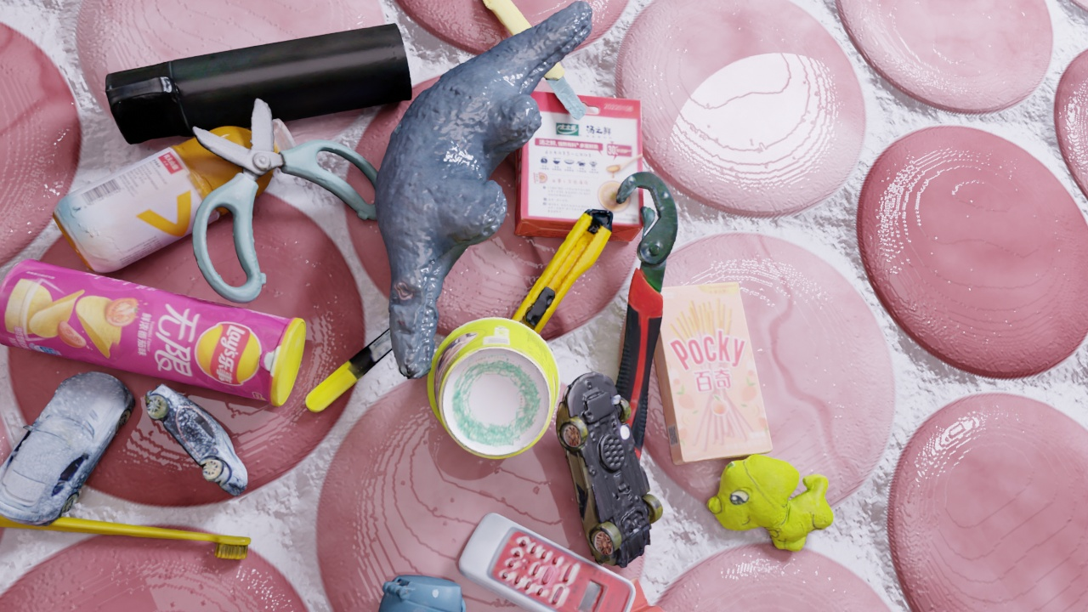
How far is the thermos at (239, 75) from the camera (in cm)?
66.7
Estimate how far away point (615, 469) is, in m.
0.608
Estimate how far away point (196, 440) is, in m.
0.584
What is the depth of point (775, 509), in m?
0.653
